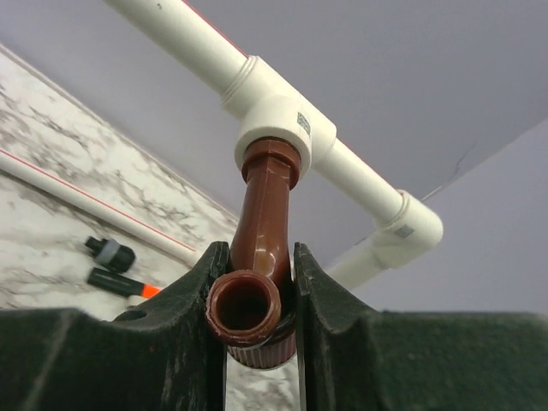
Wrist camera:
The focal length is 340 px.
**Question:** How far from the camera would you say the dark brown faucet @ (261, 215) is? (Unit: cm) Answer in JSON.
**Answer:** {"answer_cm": 12.3}

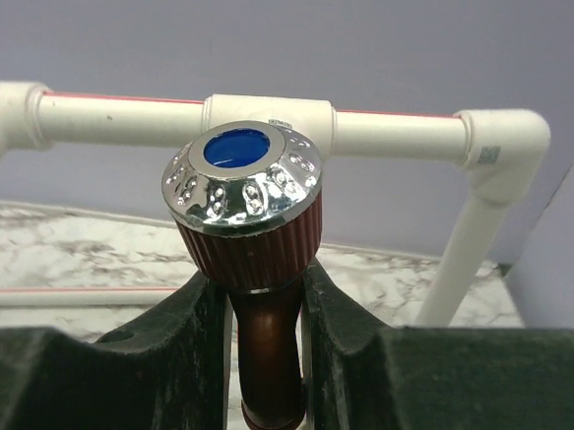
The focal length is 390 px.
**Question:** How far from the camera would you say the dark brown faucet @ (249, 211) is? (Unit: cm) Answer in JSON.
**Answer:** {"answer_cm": 8.6}

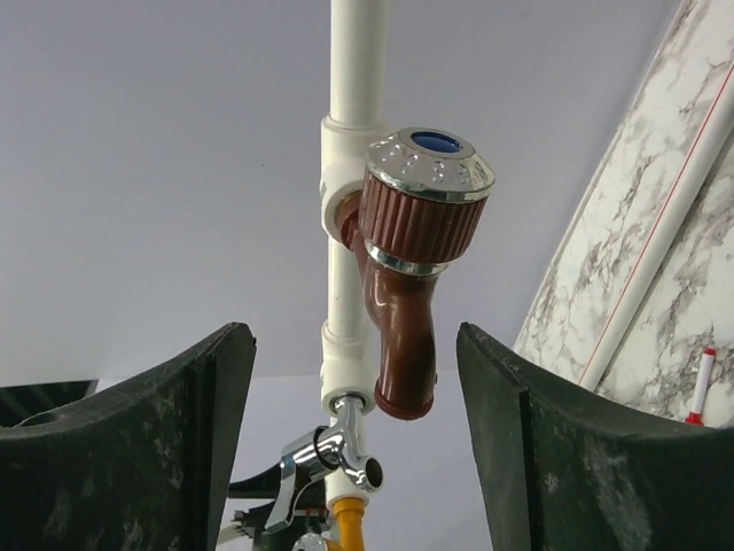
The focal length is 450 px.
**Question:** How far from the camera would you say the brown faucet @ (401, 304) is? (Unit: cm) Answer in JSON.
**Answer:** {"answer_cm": 14.0}

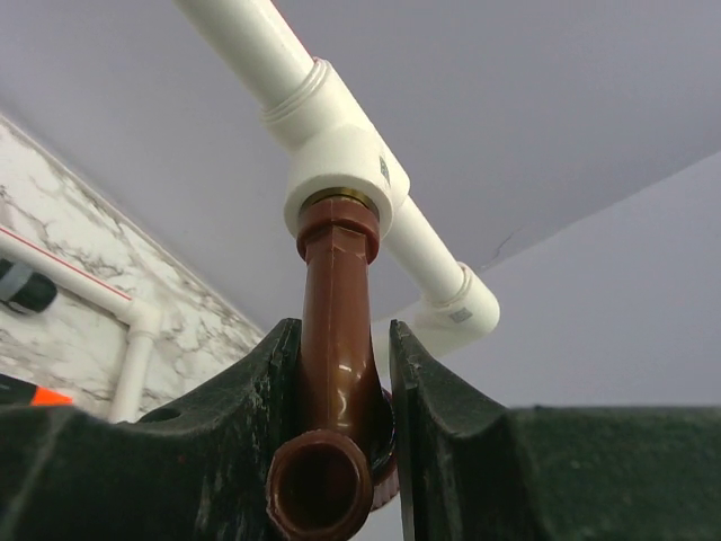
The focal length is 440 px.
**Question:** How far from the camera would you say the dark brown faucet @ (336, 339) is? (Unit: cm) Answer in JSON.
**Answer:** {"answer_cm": 11.1}

